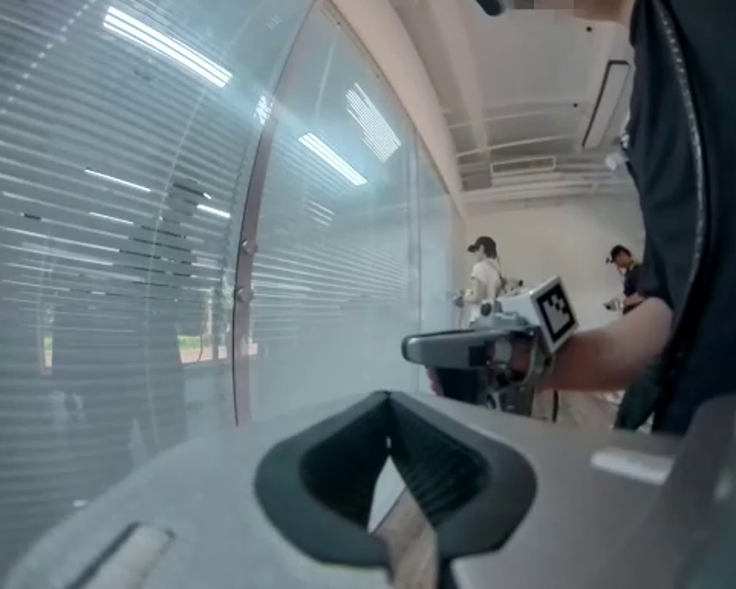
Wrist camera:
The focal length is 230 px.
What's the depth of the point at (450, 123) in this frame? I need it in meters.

Around 2.664 meters.

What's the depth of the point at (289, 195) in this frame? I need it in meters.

Around 0.578 meters.

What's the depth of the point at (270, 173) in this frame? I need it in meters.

Around 0.516 meters.

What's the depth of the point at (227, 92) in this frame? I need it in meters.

Around 0.390 meters.

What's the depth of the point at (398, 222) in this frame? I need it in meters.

Around 1.193 meters.

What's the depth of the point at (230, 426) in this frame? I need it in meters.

Around 0.411 meters.

